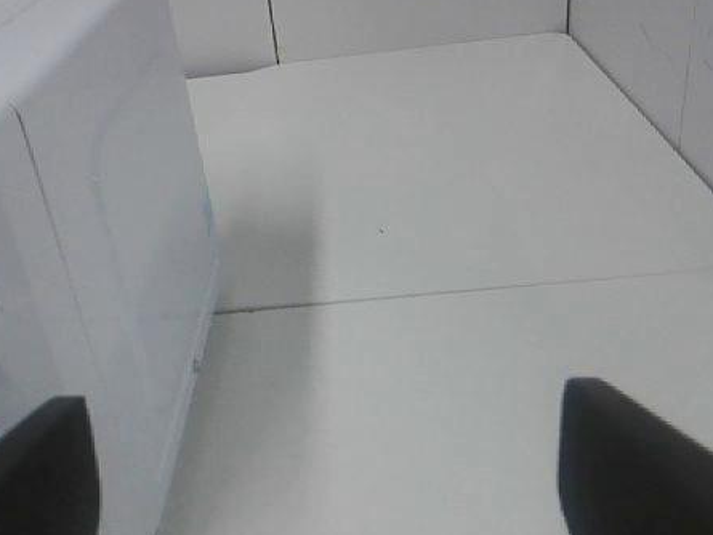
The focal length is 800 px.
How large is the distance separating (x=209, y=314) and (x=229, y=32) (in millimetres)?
542

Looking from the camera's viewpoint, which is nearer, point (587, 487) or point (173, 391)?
point (587, 487)

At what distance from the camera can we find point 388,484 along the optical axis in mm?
446

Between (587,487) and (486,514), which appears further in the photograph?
(486,514)

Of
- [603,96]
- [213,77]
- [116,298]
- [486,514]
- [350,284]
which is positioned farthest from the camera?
[213,77]

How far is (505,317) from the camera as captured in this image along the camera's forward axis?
0.565m

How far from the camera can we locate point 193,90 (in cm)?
104.4

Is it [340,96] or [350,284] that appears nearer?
[350,284]

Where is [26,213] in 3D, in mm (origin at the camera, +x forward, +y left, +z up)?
(285, 120, 19)

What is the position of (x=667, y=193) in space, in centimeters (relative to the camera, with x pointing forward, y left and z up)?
(69.7, -26.3, 6.4)

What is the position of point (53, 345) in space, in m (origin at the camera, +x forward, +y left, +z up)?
(0.301, 0.115, -0.030)

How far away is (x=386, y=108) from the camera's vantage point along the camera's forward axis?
930 millimetres

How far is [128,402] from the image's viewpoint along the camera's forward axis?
1.260ft

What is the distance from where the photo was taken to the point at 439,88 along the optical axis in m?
0.965

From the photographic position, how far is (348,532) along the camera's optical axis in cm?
42.0

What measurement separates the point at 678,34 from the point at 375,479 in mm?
494

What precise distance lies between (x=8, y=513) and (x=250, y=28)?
0.977m

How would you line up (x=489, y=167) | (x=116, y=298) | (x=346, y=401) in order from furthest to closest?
(x=489, y=167)
(x=346, y=401)
(x=116, y=298)

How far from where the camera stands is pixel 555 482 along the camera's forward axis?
0.439 m

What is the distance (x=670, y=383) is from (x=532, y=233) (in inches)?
7.59

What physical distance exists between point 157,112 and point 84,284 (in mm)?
173

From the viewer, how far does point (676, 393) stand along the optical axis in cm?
49.0

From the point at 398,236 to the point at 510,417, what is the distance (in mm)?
230
